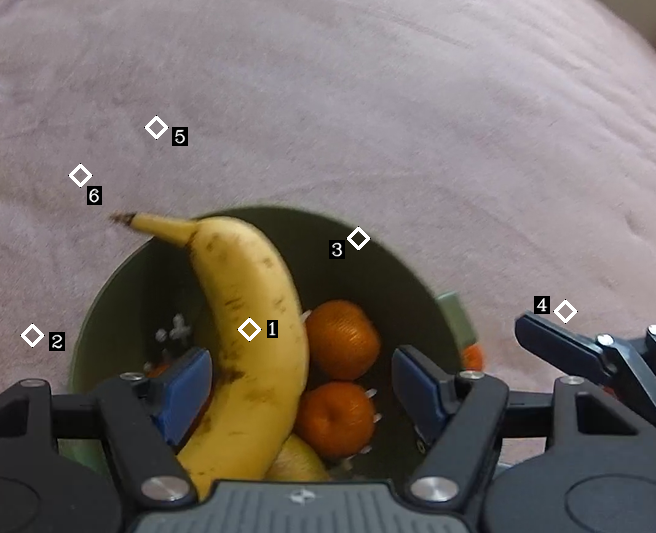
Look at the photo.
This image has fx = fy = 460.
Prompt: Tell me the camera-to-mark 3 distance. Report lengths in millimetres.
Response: 250 millimetres

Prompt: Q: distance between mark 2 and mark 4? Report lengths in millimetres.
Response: 430 millimetres

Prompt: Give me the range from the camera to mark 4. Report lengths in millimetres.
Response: 390 millimetres

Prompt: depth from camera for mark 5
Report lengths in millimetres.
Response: 333 millimetres

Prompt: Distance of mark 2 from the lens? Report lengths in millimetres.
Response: 232 millimetres

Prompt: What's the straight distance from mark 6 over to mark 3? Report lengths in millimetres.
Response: 204 millimetres

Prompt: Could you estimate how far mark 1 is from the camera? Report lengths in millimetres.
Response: 195 millimetres

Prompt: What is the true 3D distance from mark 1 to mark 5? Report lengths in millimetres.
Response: 219 millimetres

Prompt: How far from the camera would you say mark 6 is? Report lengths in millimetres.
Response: 291 millimetres

